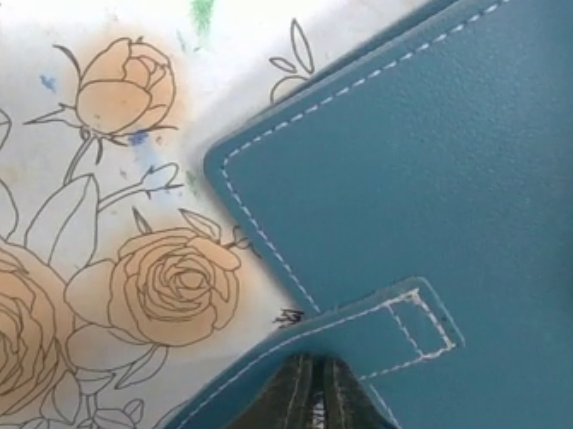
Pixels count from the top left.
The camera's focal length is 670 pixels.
Is the surface at (450,383) out past 29 cm from the camera? Reply YES or NO. -> NO
How far off is the surface at (513,368) from whoever took this picture (centimetres)? -> 14 cm
Checking: how far is the surface at (394,183) from my camera right now (centimetres)? -> 13 cm
Give me the depth of the surface at (105,257). Give it in centimetres. -> 13 cm
Depth to the surface at (146,5), please. Give it in centimetres. -> 13 cm
